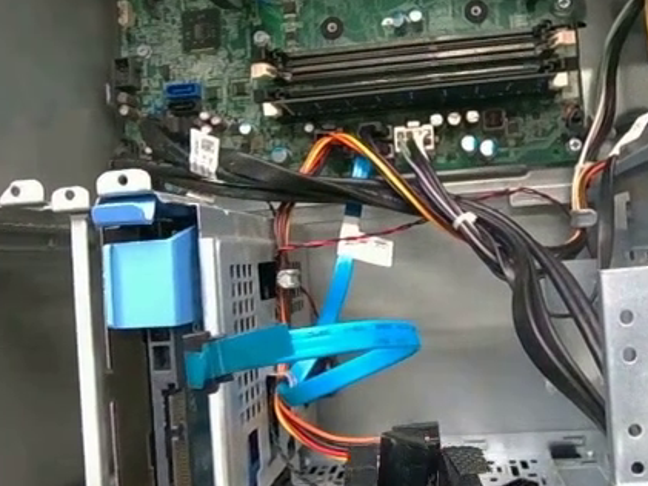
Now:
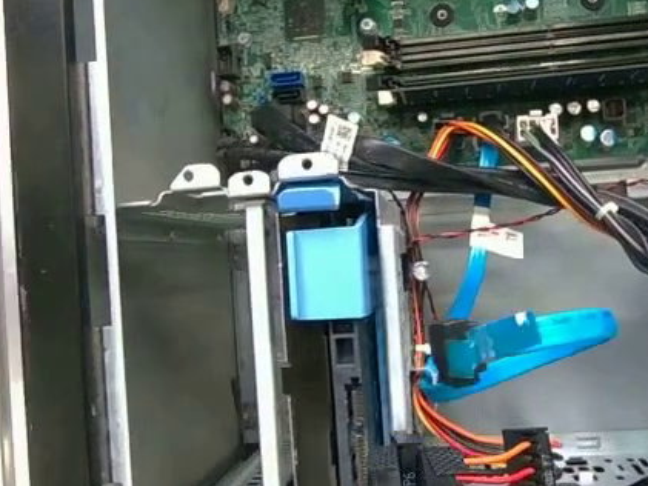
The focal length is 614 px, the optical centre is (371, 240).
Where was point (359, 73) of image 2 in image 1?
[251, 84]
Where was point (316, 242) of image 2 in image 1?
[131, 254]
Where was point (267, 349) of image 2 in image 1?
[90, 357]
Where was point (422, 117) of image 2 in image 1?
[308, 128]
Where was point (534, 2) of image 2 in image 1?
[418, 15]
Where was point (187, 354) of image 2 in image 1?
[68, 359]
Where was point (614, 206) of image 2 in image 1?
[472, 216]
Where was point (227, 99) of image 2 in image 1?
[123, 110]
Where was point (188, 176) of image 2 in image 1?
[15, 191]
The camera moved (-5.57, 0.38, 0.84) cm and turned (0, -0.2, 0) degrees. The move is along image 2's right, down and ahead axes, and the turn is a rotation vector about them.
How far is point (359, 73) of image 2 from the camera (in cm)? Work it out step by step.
Match in image 1: (251, 84)
Lens distortion: small
Without the rotation = (251, 84) rotated by (0, 0.2, 0) degrees = (253, 84)
Shift in x = 253 - 359 = -106 px
Pixels from centre = 253 - 371 = -118 px
Depth = (focal length · move right - pixels from centre · move ahead) / shift = (614 · (-5.57) - (-118) · 0.84) / (-106) = (-3419.98 - (-99.12)) / (-106) = -3320.86 / (-106) = 31.3 cm
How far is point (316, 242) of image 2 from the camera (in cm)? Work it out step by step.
Match in image 1: (131, 254)
Lens distortion: small
Without the rotation = (131, 254) rotated by (0, 0.2, 0) degrees = (133, 254)
Shift in x = 133 - 316 = -183 px
Pixels from centre = 133 - 371 = -238 px
Depth = (focal length · move right - pixels from centre · move ahead) / shift = (614 · (-5.57) - (-238) · 0.84) / (-183) = (-3419.98 - (-199.92)) / (-183) = -3220.06 / (-183) = 17.6 cm
